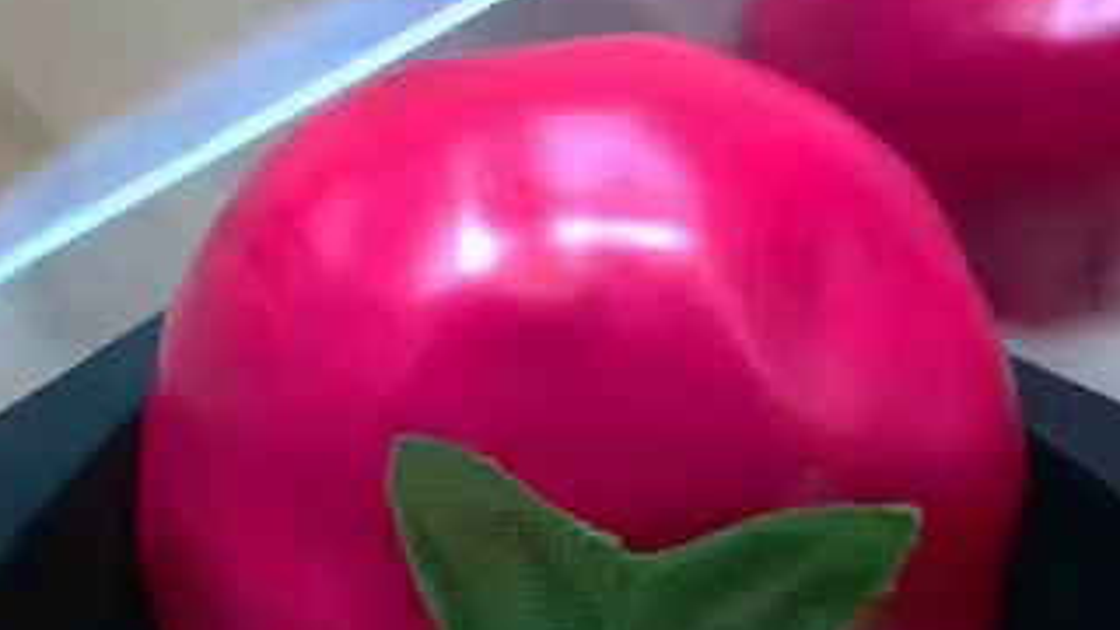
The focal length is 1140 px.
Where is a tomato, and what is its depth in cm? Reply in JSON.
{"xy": [582, 260], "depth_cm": 7.0}
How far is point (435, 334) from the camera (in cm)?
6.9
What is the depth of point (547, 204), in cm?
7.1
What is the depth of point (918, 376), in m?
0.073
